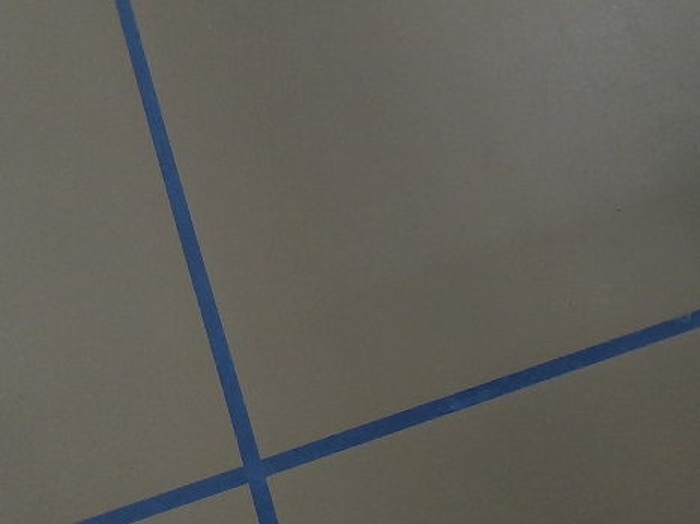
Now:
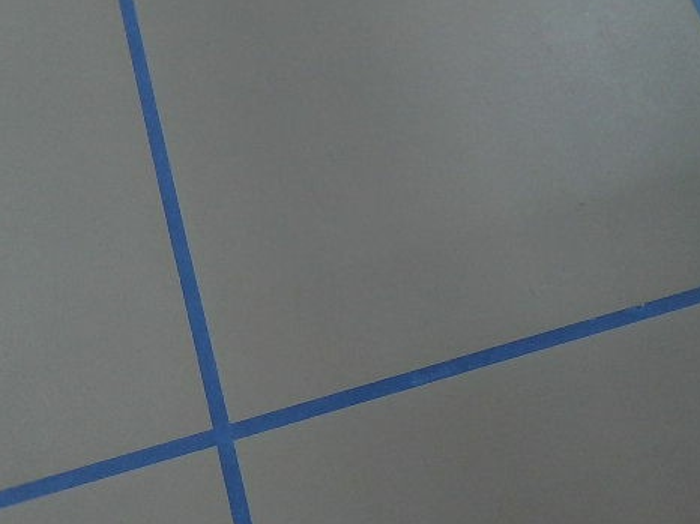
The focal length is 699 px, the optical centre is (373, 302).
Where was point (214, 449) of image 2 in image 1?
[245, 487]
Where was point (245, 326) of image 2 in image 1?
[271, 355]
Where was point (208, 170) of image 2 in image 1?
[223, 189]
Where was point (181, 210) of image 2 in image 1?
[197, 234]
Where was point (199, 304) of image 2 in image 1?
[221, 332]
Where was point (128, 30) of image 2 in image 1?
[131, 44]
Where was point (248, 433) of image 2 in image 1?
[281, 468]
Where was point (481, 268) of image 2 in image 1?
[516, 282]
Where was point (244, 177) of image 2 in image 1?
[261, 196]
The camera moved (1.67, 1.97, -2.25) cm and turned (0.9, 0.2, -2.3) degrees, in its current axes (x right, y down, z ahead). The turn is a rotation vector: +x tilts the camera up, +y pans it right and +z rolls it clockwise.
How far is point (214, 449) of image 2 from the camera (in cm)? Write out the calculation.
In image 1: (245, 487)
Lens distortion: small
With the camera's turn undone = (245, 487) rotated by (-0.9, -0.2, 2.3) degrees = (234, 494)
Disparity in y = 494 - 449 = 45 px
Pixels from centre = 494 - 302 = 192 px
Depth = (focal length * move down - pixels from centre * move ahead) / disparity = (699 * 1.97 - 192 * (-2.25)) / 45 = (1377.03 - (-432)) / 45 = 1809.03 / 45 = 40.2 cm
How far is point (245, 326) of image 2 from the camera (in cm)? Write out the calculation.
In image 1: (271, 355)
Lens distortion: small
With the camera's turn undone = (271, 355) rotated by (-0.9, -0.2, 2.3) degrees = (266, 362)
Disparity in y = 362 - 326 = 36 px
Pixels from centre = 362 - 302 = 60 px
Depth = (focal length * move down - pixels from centre * move ahead) / disparity = (699 * 1.97 - 60 * (-2.25)) / 36 = (1377.03 - (-135)) / 36 = 1512.03 / 36 = 42.0 cm
